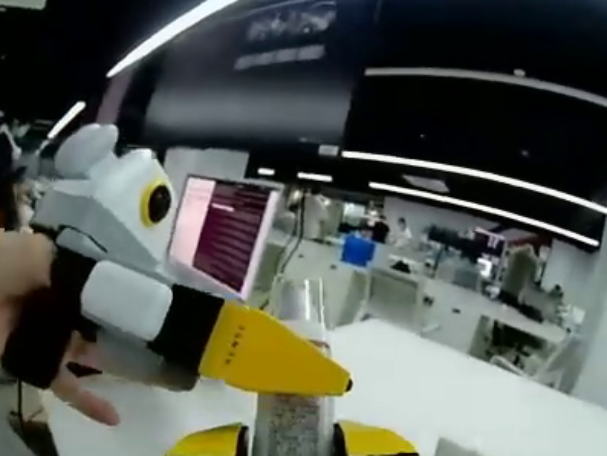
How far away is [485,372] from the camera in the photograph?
2.860 ft

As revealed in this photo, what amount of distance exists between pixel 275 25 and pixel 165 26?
7.426 feet

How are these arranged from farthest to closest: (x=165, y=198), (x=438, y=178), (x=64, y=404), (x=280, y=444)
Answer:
(x=438, y=178) > (x=64, y=404) > (x=165, y=198) > (x=280, y=444)

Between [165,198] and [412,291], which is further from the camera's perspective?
[412,291]

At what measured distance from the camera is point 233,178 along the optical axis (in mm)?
685

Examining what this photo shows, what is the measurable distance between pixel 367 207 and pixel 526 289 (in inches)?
145.41

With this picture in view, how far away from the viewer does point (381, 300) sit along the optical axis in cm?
215.4

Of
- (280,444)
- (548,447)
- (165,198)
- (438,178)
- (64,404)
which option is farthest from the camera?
(438,178)

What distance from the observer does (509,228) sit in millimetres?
5432

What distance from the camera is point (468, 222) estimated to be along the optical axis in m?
5.616

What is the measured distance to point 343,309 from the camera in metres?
2.667

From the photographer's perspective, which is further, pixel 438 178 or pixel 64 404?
pixel 438 178

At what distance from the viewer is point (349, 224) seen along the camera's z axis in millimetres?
6328

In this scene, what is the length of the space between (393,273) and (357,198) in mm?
4443

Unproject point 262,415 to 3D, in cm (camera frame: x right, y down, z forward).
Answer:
(-1.4, 6.4, 9.7)

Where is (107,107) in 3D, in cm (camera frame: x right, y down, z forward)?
(-83.8, -56.8, 117.3)

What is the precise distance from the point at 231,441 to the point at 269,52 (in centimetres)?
64.2

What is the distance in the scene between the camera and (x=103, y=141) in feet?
0.501

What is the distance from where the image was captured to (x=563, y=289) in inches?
183.03

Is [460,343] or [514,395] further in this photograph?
[460,343]

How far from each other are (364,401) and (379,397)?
0.050m

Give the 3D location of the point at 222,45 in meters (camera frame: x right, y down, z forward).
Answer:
(-0.182, -0.440, 0.663)

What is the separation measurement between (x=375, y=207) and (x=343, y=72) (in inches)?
239.42
